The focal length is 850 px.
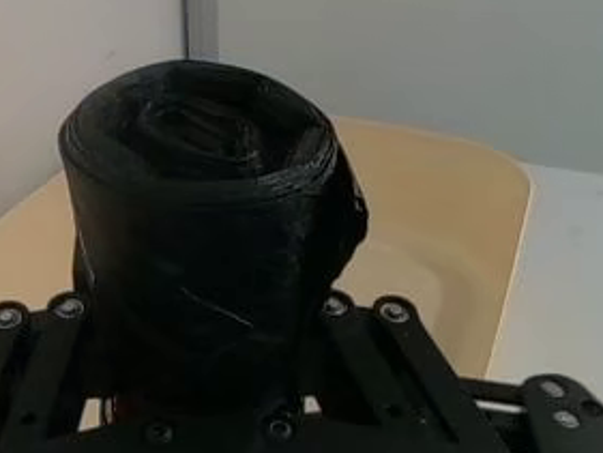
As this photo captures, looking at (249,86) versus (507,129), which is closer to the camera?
(249,86)

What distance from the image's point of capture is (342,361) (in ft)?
0.50

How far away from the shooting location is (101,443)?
0.13 m

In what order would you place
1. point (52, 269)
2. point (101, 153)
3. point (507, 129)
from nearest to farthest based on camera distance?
point (101, 153) < point (52, 269) < point (507, 129)

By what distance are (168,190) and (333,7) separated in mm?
712

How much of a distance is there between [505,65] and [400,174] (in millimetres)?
248

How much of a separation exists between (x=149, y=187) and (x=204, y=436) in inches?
1.50

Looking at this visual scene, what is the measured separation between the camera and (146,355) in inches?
5.62

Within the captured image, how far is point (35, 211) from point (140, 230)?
0.39m

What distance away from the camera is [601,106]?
0.81 metres

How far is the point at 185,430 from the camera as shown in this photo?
12.9cm

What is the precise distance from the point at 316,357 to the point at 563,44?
2.317 ft

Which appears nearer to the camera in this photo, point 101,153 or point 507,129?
point 101,153

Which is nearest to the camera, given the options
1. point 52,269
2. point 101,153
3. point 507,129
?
point 101,153

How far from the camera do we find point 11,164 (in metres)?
0.55

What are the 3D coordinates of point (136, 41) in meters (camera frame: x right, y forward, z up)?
(-0.145, 0.720, 0.162)

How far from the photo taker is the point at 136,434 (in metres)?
0.13

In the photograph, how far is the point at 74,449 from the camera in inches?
4.92

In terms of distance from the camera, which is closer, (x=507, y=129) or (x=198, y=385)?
(x=198, y=385)

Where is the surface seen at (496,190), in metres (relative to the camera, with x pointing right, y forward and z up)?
(0.130, 0.597, 0.026)

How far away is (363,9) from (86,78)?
29.3cm

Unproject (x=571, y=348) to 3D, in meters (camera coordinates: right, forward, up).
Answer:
(0.165, 0.559, -0.075)

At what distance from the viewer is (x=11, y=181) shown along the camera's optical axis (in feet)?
1.82
